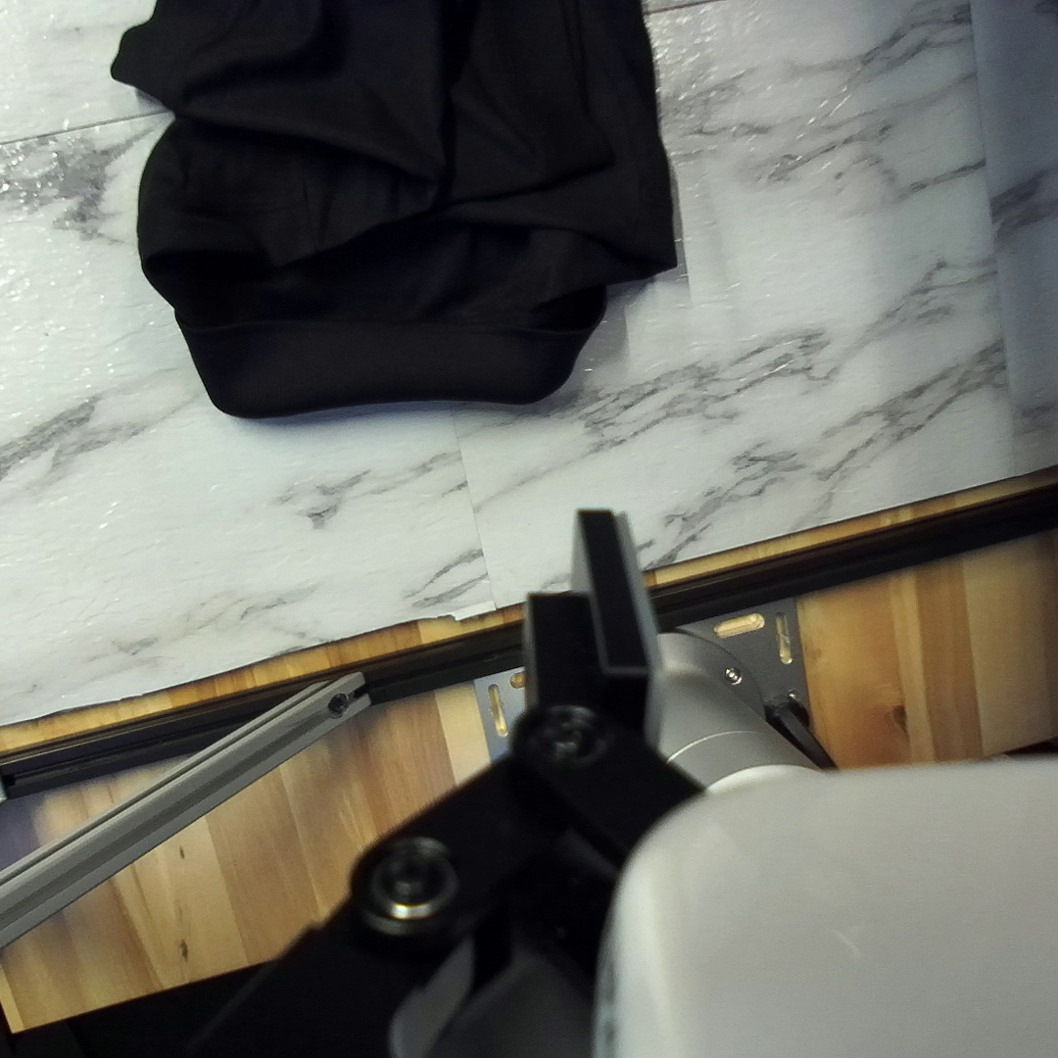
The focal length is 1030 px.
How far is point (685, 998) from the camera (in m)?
0.06
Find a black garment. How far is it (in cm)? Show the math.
Position in the image: (406, 177)
Endpoints: (140, 212), (668, 183)
Size in the image = sqrt((668 - 140)**2 + (212 - 183)**2) = 529 px
Physical size ~ 25.1 cm
Depth = focal length * physical size / size in the image = 1030 * 25.1 / 529 = 48.9 cm
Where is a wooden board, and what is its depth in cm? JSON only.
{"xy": [981, 651], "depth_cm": 61.1}
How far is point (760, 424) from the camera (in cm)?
55.8
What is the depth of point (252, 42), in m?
0.46
